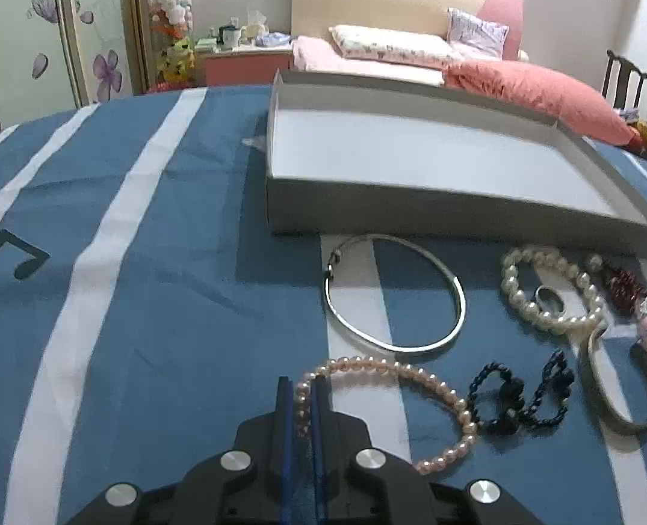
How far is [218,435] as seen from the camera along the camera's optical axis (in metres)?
0.118

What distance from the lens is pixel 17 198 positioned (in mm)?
212

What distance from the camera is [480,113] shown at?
347 mm

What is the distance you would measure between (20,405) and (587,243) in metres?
0.339

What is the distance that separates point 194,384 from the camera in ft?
0.430

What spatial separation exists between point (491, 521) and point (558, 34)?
3054 mm

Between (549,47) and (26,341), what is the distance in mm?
3043

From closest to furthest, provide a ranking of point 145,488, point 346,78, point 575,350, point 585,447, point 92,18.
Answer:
point 145,488 < point 585,447 < point 575,350 < point 346,78 < point 92,18

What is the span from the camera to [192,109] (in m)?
0.322

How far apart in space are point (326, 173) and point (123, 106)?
0.263m

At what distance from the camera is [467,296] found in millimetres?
178

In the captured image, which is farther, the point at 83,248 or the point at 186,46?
the point at 186,46

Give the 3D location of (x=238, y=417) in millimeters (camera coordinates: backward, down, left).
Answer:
(-124, 56, 31)

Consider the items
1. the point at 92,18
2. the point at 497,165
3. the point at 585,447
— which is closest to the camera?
the point at 585,447

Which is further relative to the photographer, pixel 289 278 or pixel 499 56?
pixel 499 56

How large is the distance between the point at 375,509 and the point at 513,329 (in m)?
0.136

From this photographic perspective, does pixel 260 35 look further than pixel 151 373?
Yes

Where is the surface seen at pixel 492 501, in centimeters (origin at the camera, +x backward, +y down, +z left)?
(-5.3, 4.3, -3.3)

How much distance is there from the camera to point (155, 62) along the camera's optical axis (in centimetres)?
172.5

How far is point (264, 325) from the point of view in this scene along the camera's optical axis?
154 mm

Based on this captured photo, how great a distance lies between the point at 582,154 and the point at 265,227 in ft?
1.155

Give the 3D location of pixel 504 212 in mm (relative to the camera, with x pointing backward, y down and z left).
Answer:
(-190, -30, -102)

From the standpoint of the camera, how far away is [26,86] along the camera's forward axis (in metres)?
0.786
